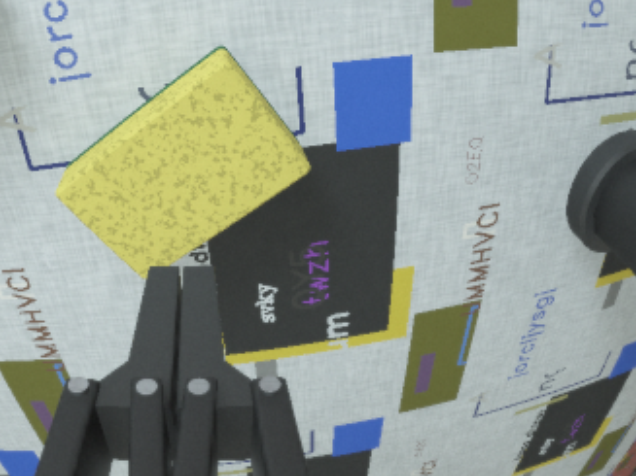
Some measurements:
Give the 3D distance separating the sponge near x=183, y=166 and point x=458, y=103. Reply in plain English.
That's roughly 16cm.
Say the depth of point x=461, y=449. Reply in plain English.
51cm, roughly.
From this vantage point, how far off is the sponge near x=183, y=166? Reply in plain English.
Depth: 24cm.
When you look at this photo, can you tell me which of the two, point x=458, y=103 or point x=568, y=445, is positioned farther away from the camera that took it? Reply in plain English.
That would be point x=568, y=445.
Point x=568, y=445 and point x=360, y=199: distance? Reply in plain English.
Roughly 49cm.
How far back from the lens is point x=405, y=88? Reply in plain English.
It's 28cm away.
What's the camera's distance to point x=603, y=43? Reply in plain English.
Around 29cm.
